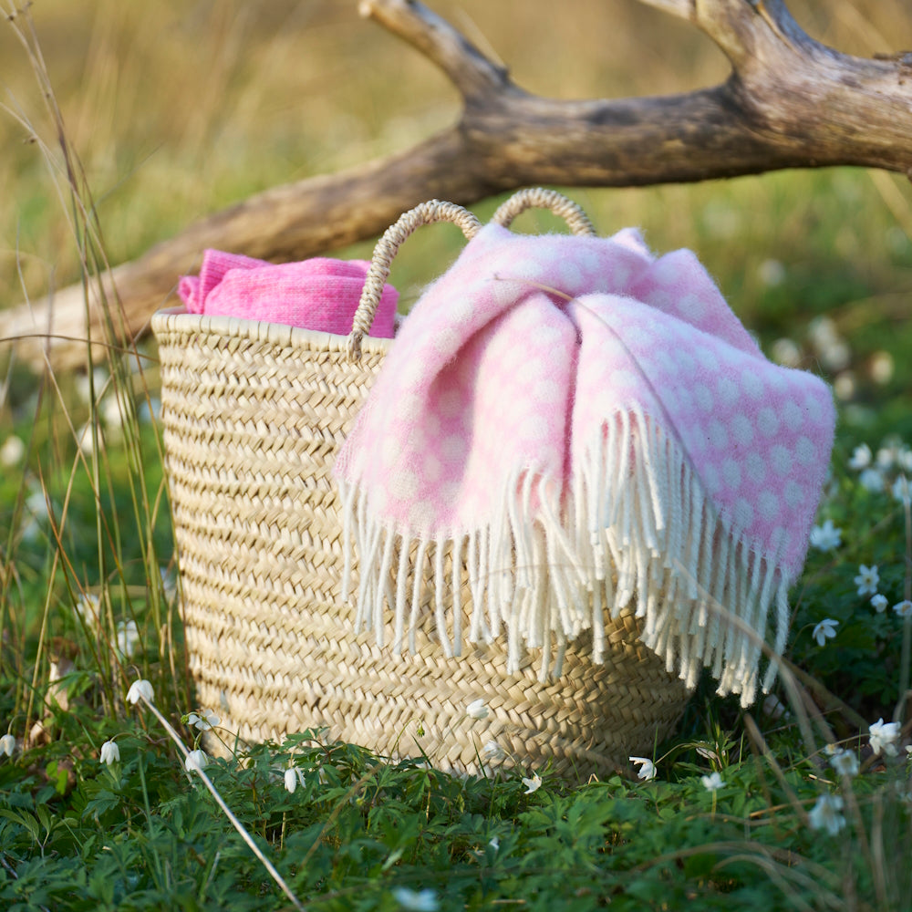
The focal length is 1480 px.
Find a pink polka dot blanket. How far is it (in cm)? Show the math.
Position in the image: (584, 458)
Edges: (368, 399), (810, 520)
Size in the image = √((810 − 368)² + (520 − 399)²) = 458 px
Physical size ≈ 31.0 cm
Depth = focal length × physical size ÷ size in the image = 1480 × 31.0 ÷ 458 = 100.2 cm
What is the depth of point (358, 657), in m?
1.099
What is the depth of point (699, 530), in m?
0.965
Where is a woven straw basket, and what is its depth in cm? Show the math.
Position in the image: (294, 564)
Edges: (152, 318), (567, 774)
Size in the image = √((567 − 152)² + (774 − 318)²) = 617 px
Physical size ≈ 46.4 cm
Depth = focal length × physical size ÷ size in the image = 1480 × 46.4 ÷ 617 = 111.3 cm
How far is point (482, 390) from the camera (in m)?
1.018
